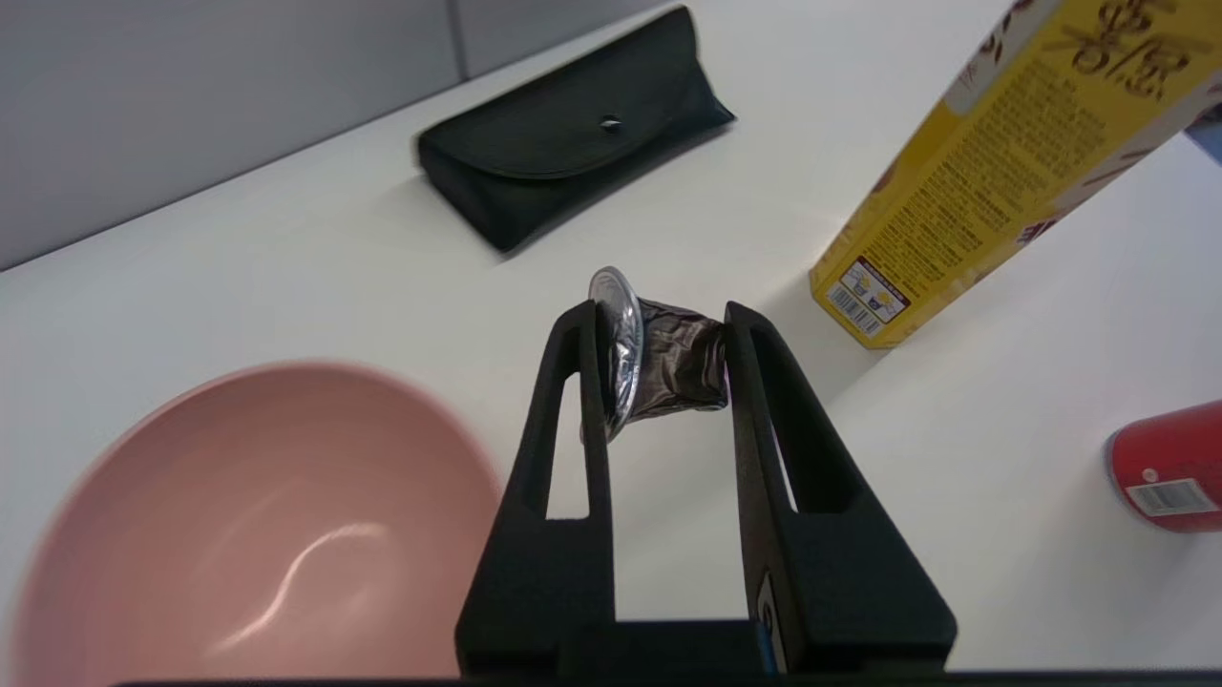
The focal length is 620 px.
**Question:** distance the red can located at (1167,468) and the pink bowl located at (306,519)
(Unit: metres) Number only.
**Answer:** 0.377

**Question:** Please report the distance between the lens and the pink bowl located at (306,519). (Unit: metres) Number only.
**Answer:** 0.255

